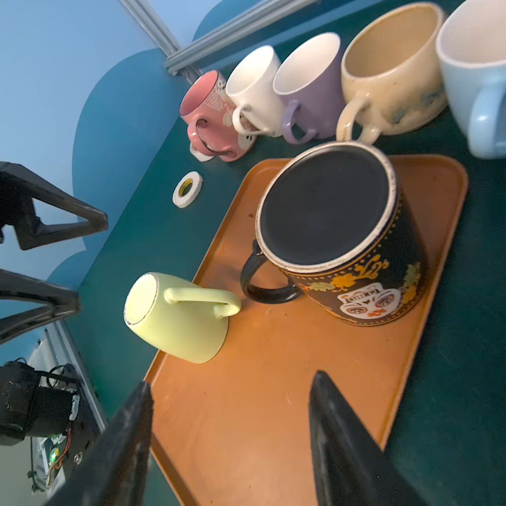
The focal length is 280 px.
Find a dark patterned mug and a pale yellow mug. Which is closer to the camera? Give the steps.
Dark patterned mug: at (336, 227), depth ~ 18.4 cm
Pale yellow mug: at (176, 313), depth ~ 29.5 cm
Compare the depths: 18.4 < 29.5
Answer: dark patterned mug
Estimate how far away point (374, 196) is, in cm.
17.7
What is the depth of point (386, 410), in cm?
21.3
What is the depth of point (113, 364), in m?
0.47
